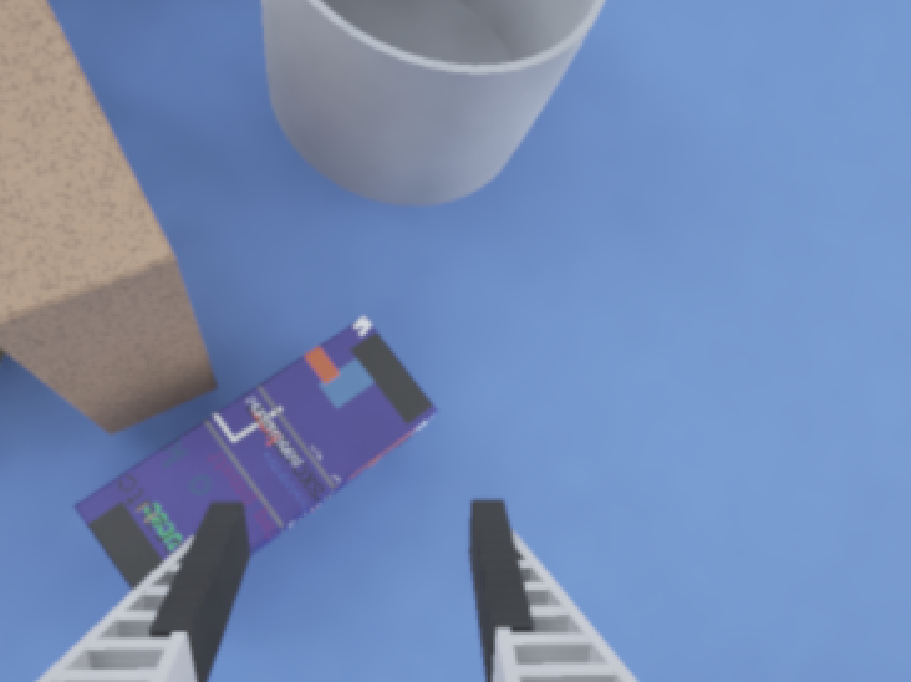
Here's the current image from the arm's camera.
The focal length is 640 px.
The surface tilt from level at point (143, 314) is 90 degrees.
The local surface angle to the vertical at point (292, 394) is 90 degrees.
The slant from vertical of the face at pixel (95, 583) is 90 degrees.
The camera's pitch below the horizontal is 65 degrees.
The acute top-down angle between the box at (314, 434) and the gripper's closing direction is 38 degrees.
